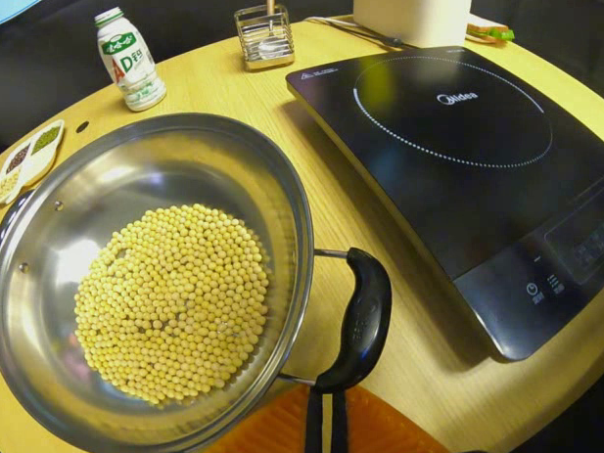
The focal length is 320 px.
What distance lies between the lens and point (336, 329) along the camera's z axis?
0.201m

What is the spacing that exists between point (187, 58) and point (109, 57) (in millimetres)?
240

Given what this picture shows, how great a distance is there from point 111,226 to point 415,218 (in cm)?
25.8

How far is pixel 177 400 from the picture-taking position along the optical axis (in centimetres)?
17.1

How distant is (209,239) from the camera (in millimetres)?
240

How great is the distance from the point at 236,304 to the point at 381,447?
15.6cm

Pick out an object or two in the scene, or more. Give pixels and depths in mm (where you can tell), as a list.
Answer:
- handle [362,318]
- cooktop [470,166]: 203 mm
- tabletop [383,235]: 240 mm

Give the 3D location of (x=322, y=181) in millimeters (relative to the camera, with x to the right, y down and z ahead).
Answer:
(18, -46, 280)

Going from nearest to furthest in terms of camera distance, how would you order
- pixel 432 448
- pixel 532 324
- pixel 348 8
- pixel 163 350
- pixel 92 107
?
1. pixel 432 448
2. pixel 532 324
3. pixel 163 350
4. pixel 92 107
5. pixel 348 8

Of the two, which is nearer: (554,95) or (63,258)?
(63,258)

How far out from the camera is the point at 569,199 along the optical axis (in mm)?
175

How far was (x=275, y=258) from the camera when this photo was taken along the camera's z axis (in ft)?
0.694

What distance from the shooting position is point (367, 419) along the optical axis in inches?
3.63

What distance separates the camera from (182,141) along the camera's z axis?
241 mm

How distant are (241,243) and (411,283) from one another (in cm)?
13.1

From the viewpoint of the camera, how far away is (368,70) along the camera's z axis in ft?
0.950

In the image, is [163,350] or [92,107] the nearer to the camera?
[163,350]

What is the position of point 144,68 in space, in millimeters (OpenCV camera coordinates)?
(-233, -263, 362)
